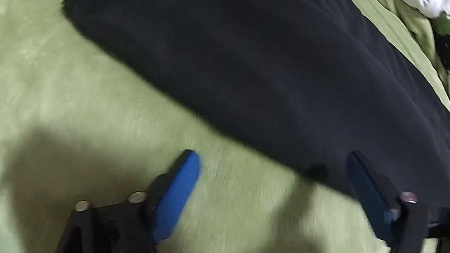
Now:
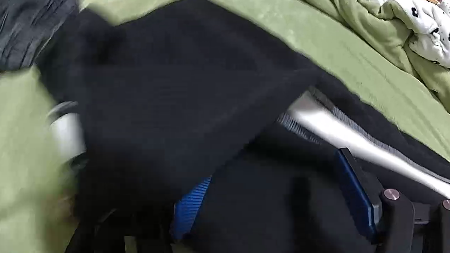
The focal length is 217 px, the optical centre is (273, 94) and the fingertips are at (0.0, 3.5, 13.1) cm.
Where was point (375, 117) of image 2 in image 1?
[370, 28]
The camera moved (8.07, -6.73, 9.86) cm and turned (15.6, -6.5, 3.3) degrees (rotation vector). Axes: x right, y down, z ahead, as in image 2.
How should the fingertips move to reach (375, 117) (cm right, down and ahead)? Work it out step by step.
In image 1: (370, 28)
Lens distortion: too large to triangulate
Estimated depth: about 23.1 cm
Right of the camera: about 11.8 cm
Down from the camera: about 2.7 cm
From the fingertips = (right, down, depth) - fingertips = (11.8, 2.7, 23.1) - (0.0, 3.5, 13.1) = (11.8, -0.8, 10.0) cm
Between the fingers? no
